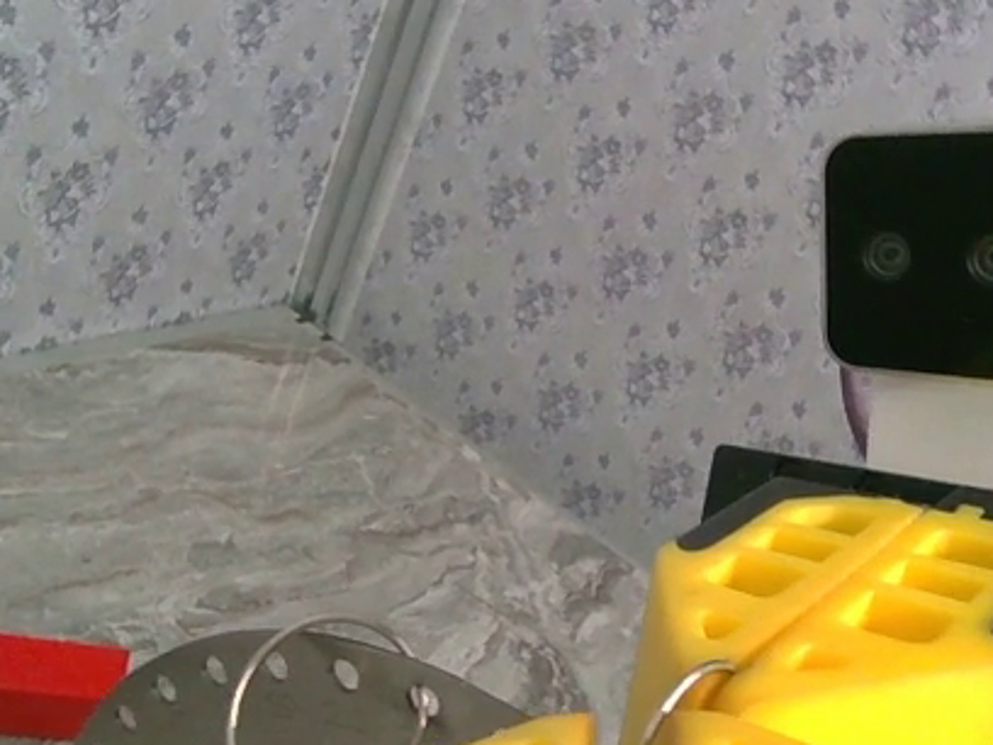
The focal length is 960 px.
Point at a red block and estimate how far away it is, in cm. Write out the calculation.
Position in the image: (25, 685)
Opposite edges: (35, 736), (47, 640)
Span in pixels = √((47 - 35)² + (736 - 640)²) = 97 px
Physical span ≈ 4.0 cm
Depth = focal length · physical span / span in pixels = 960 · 4.0 / 97 = 39.6 cm
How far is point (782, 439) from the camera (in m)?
0.730
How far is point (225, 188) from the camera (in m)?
0.718
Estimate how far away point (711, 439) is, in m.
0.755
